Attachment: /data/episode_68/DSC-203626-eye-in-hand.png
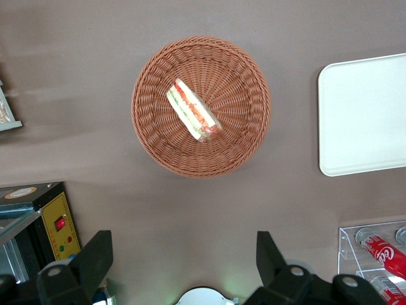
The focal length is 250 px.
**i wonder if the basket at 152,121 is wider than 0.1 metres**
yes

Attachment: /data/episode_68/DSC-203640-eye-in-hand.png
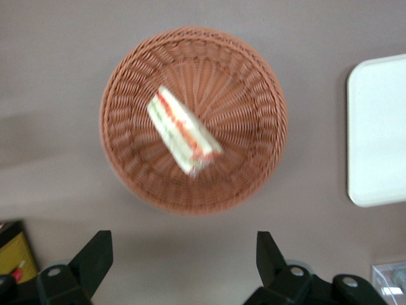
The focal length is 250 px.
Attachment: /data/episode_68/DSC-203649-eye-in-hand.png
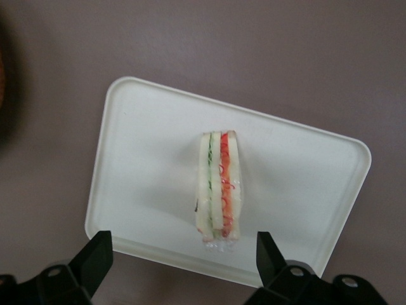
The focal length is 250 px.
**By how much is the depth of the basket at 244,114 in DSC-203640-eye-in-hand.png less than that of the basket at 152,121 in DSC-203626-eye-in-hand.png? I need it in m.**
0.138

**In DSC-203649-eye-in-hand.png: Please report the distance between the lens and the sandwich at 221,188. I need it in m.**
0.301

